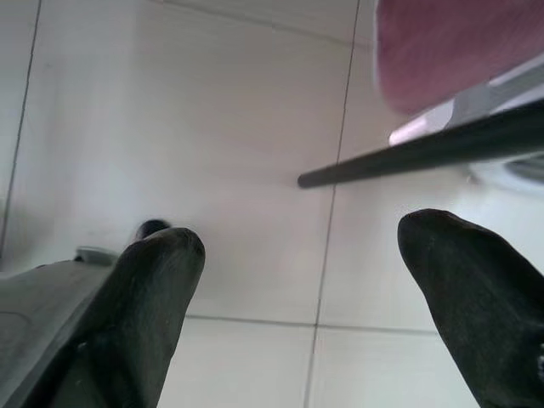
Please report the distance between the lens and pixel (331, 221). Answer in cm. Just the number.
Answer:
66.9
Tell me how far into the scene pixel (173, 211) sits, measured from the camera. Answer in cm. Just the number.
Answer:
61.3
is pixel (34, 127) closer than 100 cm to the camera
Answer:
yes
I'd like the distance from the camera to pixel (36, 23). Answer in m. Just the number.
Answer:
0.588
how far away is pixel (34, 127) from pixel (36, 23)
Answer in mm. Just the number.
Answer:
179
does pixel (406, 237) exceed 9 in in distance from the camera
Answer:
no
